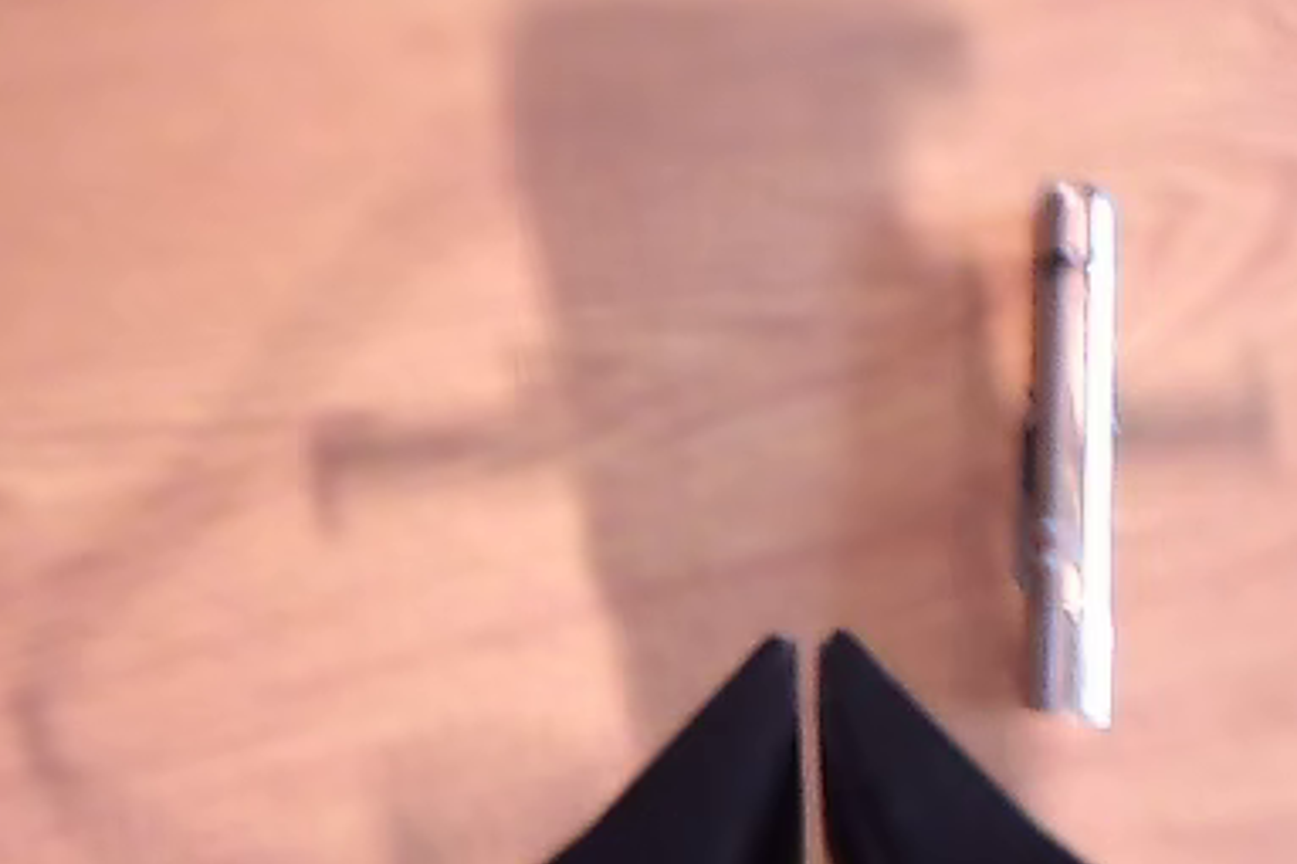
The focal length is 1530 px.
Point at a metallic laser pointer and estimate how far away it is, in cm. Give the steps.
Location: (1065, 550)
Opposite edges: (1065, 709), (1072, 184)
Apparent size = sqrt((1072 - 1065)**2 + (709 - 184)**2) = 525 px
Physical size ~ 11.4 cm
Distance = focal length * physical size / apparent size = 1530 * 11.4 / 525 = 33.2 cm
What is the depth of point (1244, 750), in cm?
32.2
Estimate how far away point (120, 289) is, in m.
0.350
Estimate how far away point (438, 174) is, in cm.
35.2
